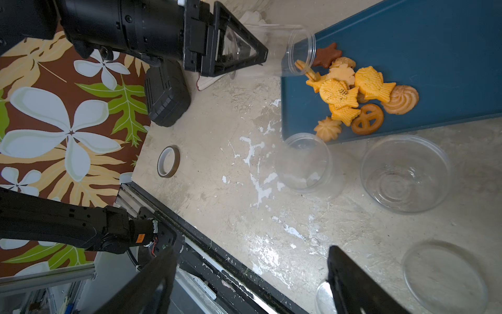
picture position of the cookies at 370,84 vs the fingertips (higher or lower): Higher.
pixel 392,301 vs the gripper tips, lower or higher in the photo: Lower.
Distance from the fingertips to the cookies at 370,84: 11.2 in.
